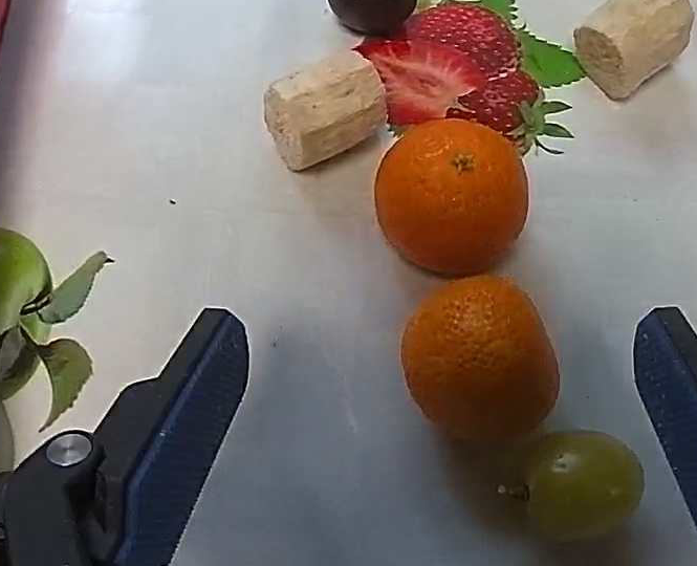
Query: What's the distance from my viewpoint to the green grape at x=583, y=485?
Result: Measured from the camera, the green grape at x=583, y=485 is 4.7 inches away.
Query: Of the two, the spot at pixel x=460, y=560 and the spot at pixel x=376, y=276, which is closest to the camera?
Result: Comparing the spot at pixel x=460, y=560 with the spot at pixel x=376, y=276, the nearer to the camera is the spot at pixel x=460, y=560.
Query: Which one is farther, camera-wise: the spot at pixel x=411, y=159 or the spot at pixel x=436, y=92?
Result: Of the spot at pixel x=411, y=159 and the spot at pixel x=436, y=92, the more remote from the camera is the spot at pixel x=436, y=92.
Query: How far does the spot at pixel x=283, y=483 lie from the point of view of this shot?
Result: By my estimate, the spot at pixel x=283, y=483 is 5.5 inches from the camera.
